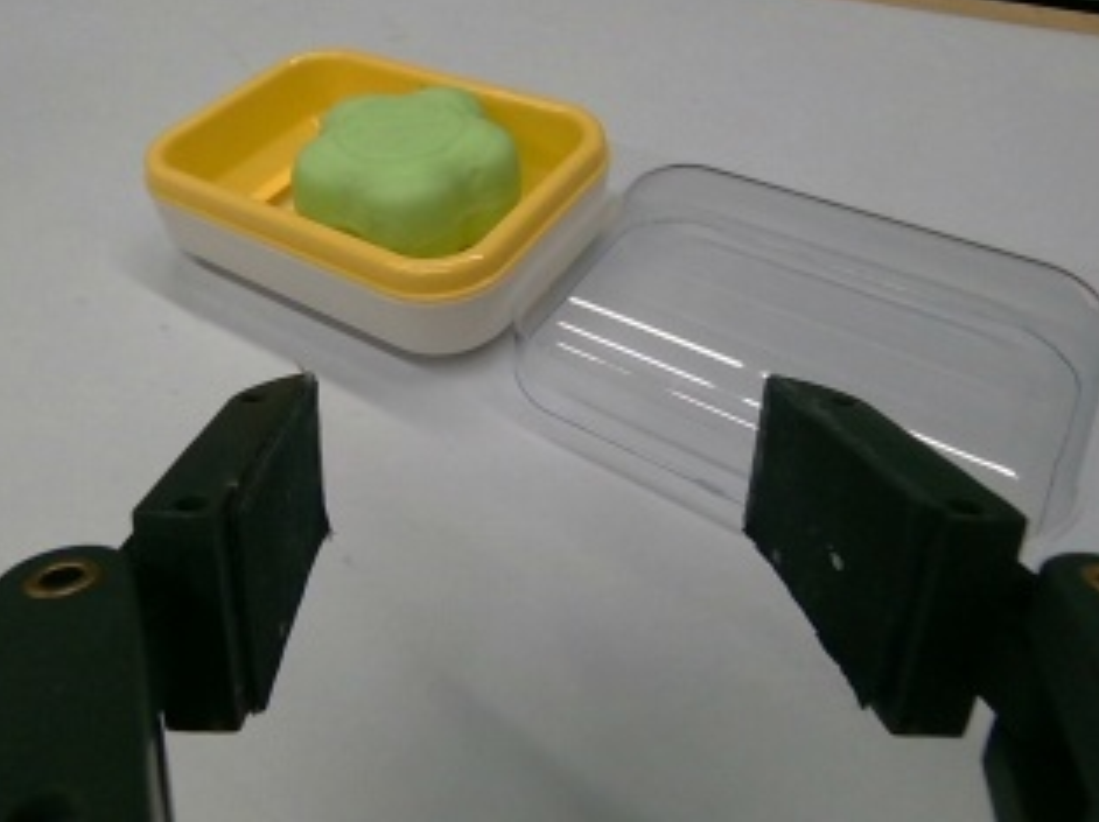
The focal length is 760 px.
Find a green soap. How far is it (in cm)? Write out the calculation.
Location: (407, 166)
Edges: (295, 173), (516, 173)
Size in the image = 516 - 295 = 221 px
Real size ≈ 6.1 cm
Depth = focal length * real size / size in the image = 760 * 6.1 / 221 = 21.0 cm
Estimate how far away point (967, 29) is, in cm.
32.2
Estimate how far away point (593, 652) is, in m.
0.157
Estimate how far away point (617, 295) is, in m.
0.227
